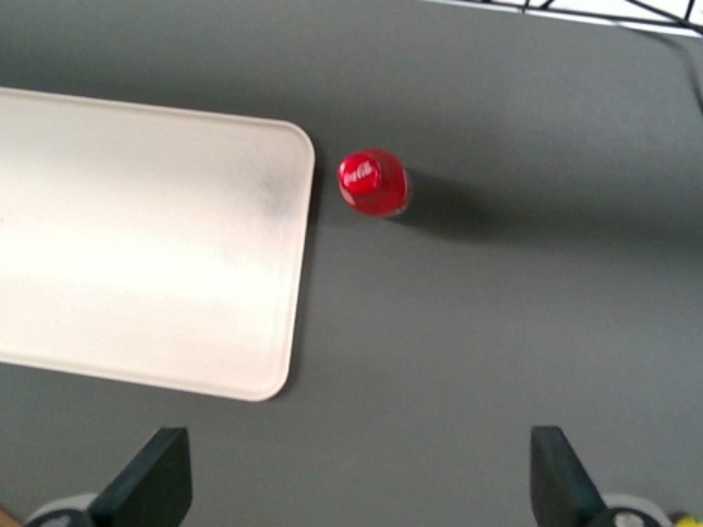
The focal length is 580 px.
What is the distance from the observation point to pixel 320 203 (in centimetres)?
55.3

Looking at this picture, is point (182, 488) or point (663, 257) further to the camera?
point (663, 257)

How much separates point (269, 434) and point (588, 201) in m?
0.38

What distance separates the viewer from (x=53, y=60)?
0.58 meters

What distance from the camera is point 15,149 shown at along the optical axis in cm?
58.9

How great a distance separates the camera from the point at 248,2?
54.8 centimetres

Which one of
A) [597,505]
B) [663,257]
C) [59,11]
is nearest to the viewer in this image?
[597,505]

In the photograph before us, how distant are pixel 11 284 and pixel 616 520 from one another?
63.4 cm

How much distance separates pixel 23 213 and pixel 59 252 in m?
0.05

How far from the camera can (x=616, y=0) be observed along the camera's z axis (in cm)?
51.1

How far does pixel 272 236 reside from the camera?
56.1 cm

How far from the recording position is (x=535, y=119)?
20.58 inches

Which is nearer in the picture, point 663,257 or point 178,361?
point 663,257

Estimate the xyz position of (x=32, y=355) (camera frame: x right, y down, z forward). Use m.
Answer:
(-0.317, 0.091, 0.600)

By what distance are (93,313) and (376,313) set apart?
0.28 m

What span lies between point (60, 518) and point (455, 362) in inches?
18.50

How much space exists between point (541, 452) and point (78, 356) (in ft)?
1.85

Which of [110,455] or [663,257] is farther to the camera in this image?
[110,455]

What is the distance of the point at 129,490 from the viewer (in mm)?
115

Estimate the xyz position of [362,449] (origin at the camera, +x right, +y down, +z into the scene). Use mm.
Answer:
(12, 178, 561)

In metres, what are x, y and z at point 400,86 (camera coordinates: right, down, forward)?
(0.046, -0.167, 0.536)

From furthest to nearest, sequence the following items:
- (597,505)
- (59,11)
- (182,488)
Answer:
(59,11), (182,488), (597,505)

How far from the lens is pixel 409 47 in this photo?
532mm
